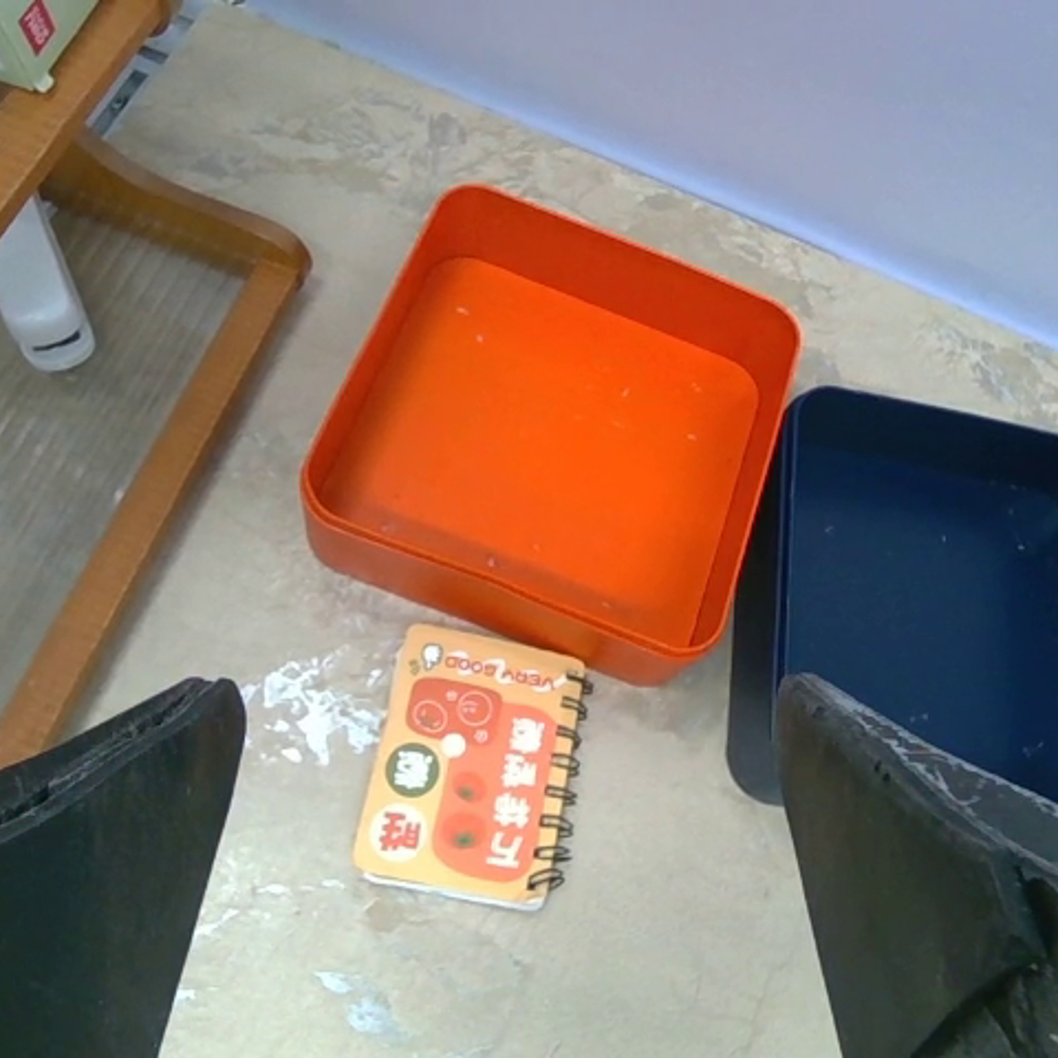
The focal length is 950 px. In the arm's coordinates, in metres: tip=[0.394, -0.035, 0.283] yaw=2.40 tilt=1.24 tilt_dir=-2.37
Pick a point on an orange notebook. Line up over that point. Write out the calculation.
Orange notebook: at (477, 765)
Where the gripper would land: (418, 850)
Error right in the image ≈ 0.023 m
Error up in the image ≈ 0.034 m
Image right, in the arm's axes = (cos(yaw), sin(yaw)) = (cos(2.40), sin(2.40)) = (-0.737, 0.675)
Image up, in the arm's axes = (-sin(yaw), cos(yaw)) = (-0.675, -0.737)
Move = error right × image right + error up × image up = 0.023 × (-0.737, 0.675) + 0.034 × (-0.675, -0.737) = (-0.040, -0.010) m
Goal = tip + move = (0.394, -0.035) + (-0.040, -0.010) = (0.354, -0.045) m
Length of the move = √((-0.040)² + (-0.010)²) = 0.041 m
Lined up before moving (within 0.02 m)? 0.041 ≥ 0.02, so no
